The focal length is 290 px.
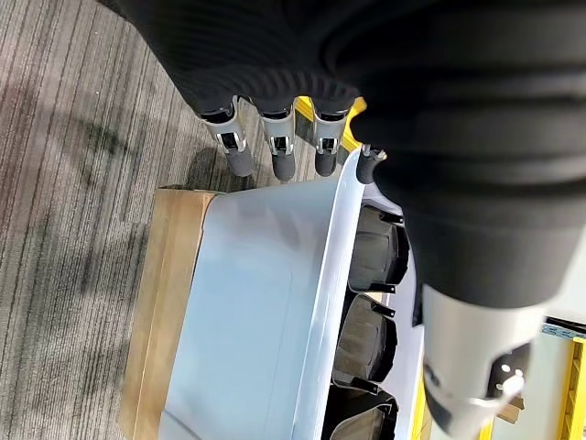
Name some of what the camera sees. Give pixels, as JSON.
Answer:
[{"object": "cardboard slab", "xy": [164, 302]}]

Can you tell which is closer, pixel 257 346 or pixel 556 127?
pixel 556 127

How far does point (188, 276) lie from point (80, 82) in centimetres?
33.6

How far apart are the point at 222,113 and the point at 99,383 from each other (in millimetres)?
556

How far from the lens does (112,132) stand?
46.8 cm

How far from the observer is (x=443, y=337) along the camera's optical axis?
0.250 ft

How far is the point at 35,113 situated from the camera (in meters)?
0.40

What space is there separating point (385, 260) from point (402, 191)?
0.43m

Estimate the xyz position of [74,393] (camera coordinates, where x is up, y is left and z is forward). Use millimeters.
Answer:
(-252, 359, 456)

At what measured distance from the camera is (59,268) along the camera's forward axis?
43.1 cm

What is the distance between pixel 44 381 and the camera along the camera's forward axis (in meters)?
0.42

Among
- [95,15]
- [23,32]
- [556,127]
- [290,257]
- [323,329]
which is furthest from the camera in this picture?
[95,15]

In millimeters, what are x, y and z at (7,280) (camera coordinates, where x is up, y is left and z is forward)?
(-61, 398, 388)

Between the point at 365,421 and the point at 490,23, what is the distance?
19.52 inches

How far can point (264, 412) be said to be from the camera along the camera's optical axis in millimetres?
282

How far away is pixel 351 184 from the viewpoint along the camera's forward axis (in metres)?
0.26

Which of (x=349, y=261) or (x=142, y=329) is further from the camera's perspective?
(x=142, y=329)

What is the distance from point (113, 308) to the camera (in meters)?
0.49
